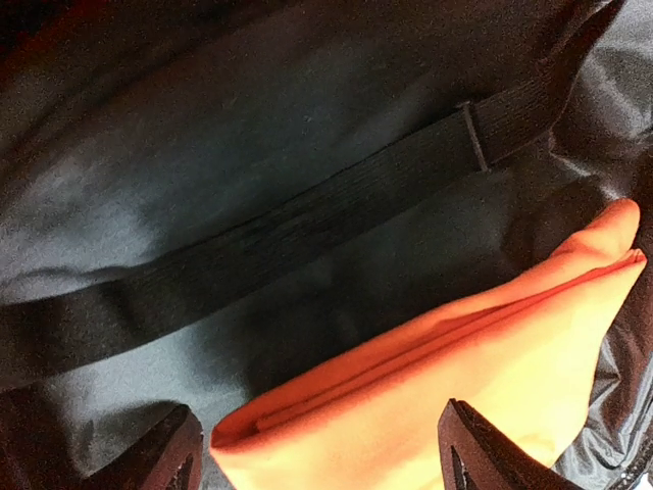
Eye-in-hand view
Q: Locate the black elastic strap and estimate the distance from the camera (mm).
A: (256, 256), 119 millimeters
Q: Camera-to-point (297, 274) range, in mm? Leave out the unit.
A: 127
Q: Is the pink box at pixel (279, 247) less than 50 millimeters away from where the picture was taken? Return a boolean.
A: not in frame
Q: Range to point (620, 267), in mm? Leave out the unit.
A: 115
